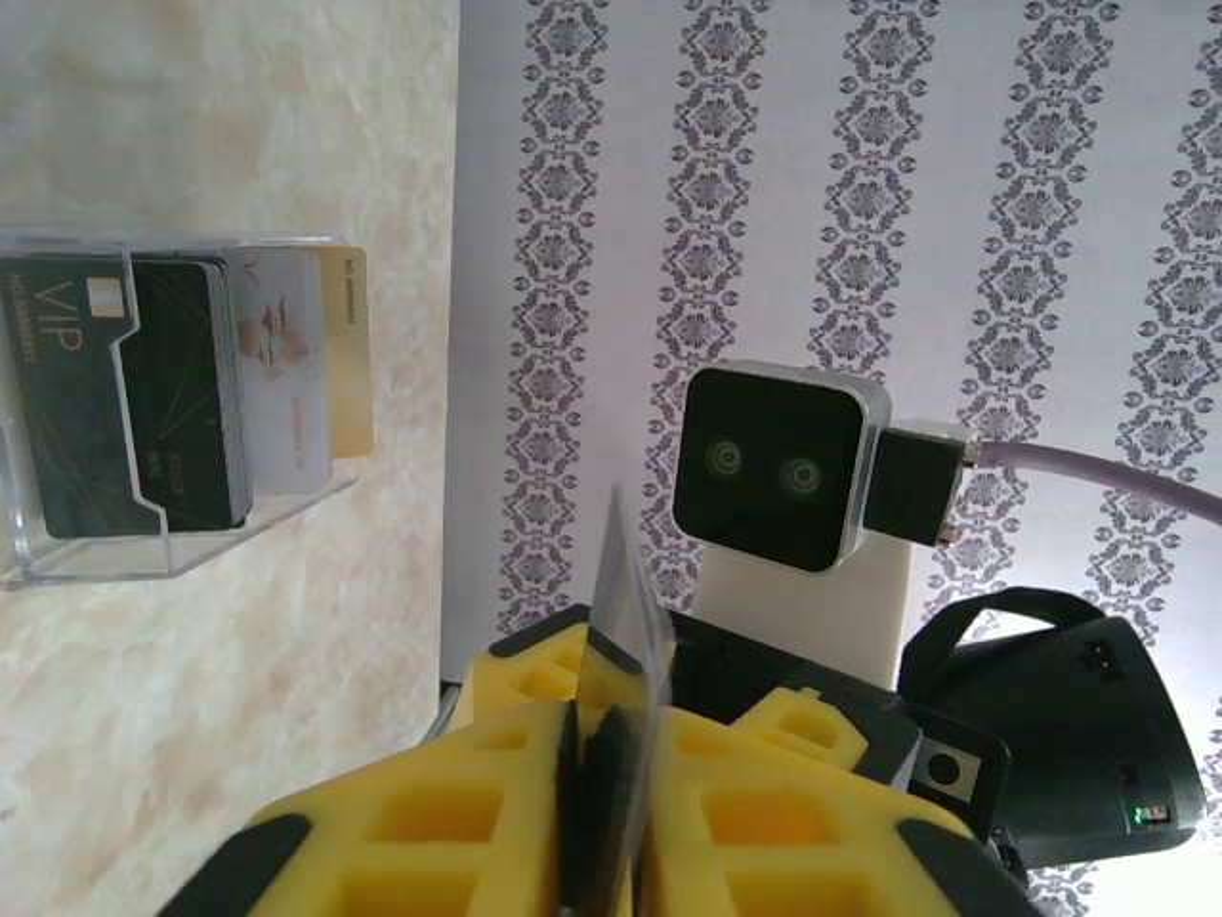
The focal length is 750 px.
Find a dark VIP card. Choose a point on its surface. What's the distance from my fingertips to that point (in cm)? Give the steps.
Where the fingertips would meet: at (604, 739), depth ≈ 9.4 cm
Dark VIP card: at (65, 304), depth ≈ 21.2 cm
Ahead = object depth - fingertip depth = 21.2 - 9.4 = 11.8 cm
Right of the fingertips ≈ -15.3 cm
Down from the fingertips ≈ -8.0 cm
Distance = √(ahead² + right² + down²) = √(11.8² + (-15.3)² + (-8.0)²) = 20.9 cm
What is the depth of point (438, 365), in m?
0.61
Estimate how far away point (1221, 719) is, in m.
0.67
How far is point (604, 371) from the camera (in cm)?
68.6
